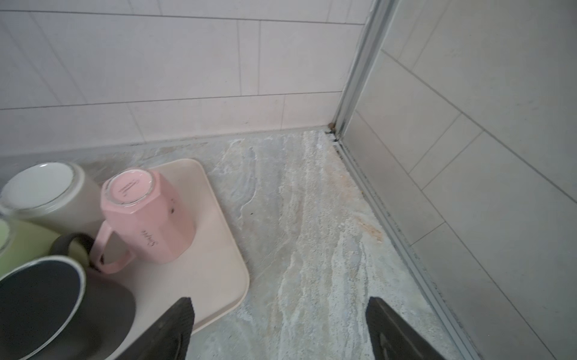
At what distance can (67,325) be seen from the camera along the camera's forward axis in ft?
0.524

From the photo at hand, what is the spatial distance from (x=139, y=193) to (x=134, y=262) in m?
0.128

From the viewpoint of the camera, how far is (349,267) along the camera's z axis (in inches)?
12.61

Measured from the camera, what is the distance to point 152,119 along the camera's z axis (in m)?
0.410

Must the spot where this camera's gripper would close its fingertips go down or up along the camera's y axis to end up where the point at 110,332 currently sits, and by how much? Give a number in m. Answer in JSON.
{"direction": "down", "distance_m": 0.084}

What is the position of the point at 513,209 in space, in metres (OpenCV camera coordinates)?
(0.276, 0.020, 0.237)

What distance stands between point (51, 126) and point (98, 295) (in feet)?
1.144

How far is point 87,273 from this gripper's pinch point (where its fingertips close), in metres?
0.210

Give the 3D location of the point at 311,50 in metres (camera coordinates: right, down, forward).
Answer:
(0.064, -0.261, 0.403)

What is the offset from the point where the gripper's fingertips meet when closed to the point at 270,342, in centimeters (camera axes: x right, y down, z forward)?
(-1.2, 12.8, 15.9)

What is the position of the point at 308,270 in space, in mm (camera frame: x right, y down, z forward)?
(45, 115, 312)

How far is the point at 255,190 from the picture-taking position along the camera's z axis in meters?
0.391

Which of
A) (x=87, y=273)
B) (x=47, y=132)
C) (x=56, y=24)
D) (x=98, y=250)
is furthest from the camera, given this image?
(x=47, y=132)

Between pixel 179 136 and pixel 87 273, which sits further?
pixel 179 136

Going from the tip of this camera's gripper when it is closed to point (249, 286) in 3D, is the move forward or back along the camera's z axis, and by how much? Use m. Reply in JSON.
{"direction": "forward", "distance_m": 0.195}

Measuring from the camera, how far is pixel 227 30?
0.343 m

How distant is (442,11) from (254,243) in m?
0.410

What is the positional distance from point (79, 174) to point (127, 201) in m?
0.119

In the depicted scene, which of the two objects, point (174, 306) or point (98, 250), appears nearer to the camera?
point (174, 306)

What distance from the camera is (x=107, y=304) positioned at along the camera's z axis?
0.203 meters

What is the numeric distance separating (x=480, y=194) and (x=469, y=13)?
21.2cm

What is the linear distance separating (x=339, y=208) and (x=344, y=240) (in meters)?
0.060

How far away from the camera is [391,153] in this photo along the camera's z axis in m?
0.400

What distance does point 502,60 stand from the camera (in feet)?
0.743

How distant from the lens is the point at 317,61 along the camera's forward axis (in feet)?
1.381

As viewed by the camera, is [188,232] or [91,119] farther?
[91,119]

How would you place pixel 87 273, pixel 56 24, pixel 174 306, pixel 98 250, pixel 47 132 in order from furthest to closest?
pixel 47 132 → pixel 56 24 → pixel 98 250 → pixel 87 273 → pixel 174 306
